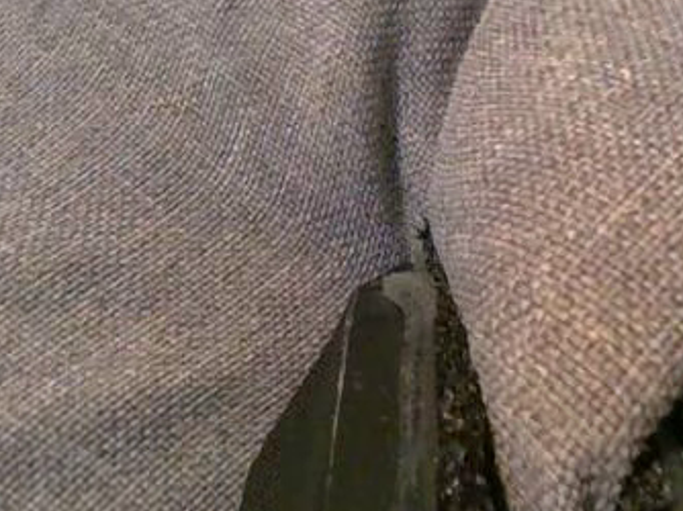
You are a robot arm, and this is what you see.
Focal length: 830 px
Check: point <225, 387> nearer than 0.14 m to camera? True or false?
true
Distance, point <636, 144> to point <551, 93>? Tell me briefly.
Close to 0.012 m.
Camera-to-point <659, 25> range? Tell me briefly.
I'd estimate 0.081 m.
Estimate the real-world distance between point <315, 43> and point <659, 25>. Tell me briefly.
Straight line: 0.044 m.
